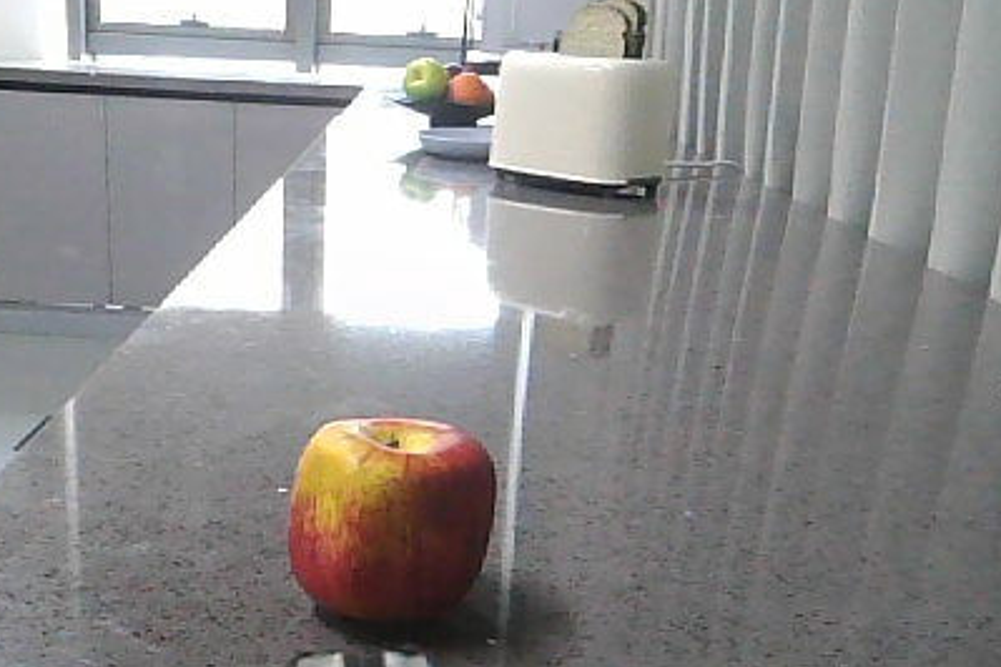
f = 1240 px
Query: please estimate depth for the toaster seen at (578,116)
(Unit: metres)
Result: 1.625 meters
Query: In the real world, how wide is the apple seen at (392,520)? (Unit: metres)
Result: 0.071 meters
